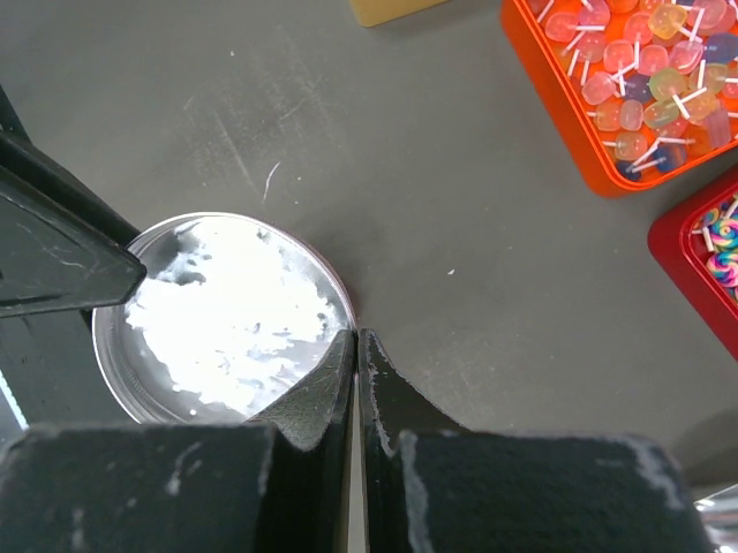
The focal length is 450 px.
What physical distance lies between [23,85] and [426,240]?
0.432 m

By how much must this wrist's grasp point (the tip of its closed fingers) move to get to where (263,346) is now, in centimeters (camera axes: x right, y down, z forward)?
(-3.4, 0.3, 1.3)

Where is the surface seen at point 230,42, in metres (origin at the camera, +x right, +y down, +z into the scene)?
(-0.126, -0.216, 0.405)

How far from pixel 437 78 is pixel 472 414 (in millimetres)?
284

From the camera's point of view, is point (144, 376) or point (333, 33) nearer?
point (144, 376)

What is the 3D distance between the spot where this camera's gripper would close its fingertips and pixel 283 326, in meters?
0.029

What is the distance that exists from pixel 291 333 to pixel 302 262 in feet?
0.087

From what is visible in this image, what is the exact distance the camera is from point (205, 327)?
0.163 meters

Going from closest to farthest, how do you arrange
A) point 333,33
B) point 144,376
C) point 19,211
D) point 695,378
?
point 19,211 < point 144,376 < point 695,378 < point 333,33

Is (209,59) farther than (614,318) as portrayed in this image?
Yes

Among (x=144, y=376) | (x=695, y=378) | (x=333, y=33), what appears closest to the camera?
(x=144, y=376)

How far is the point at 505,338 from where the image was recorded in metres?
0.376

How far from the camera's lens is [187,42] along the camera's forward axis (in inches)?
16.26

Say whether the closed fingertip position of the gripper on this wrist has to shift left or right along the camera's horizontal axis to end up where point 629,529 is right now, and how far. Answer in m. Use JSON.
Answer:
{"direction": "right", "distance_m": 0.021}

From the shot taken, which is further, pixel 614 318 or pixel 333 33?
pixel 333 33

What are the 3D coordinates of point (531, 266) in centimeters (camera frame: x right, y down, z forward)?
(13.3, -1.1, 36.9)

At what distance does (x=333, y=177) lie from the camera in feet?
1.297

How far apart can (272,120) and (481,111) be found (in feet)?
0.595

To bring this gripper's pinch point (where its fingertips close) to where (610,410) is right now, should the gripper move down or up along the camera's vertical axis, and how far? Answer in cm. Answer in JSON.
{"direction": "down", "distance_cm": 8.6}

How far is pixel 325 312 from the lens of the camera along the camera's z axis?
154mm

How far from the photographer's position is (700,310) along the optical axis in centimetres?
34.0

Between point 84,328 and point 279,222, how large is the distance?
0.768ft

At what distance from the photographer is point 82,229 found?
124 mm

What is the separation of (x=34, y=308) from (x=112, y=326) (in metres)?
0.031

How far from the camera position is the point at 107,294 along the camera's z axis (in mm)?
126

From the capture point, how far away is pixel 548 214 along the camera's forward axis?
36.4cm

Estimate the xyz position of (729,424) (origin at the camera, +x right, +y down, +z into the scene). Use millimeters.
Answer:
(281, 112, 348)
